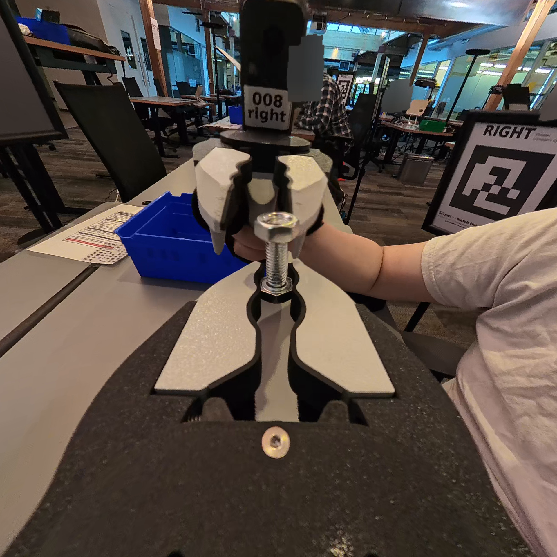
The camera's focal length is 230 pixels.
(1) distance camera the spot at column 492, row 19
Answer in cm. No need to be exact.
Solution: 406
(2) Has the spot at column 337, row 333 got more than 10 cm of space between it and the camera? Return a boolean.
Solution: false
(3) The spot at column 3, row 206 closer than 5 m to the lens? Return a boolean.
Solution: true
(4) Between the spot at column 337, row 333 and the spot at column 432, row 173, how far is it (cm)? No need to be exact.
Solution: 535
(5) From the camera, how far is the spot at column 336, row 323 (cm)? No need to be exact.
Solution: 9
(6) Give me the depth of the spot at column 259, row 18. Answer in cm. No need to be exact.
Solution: 15
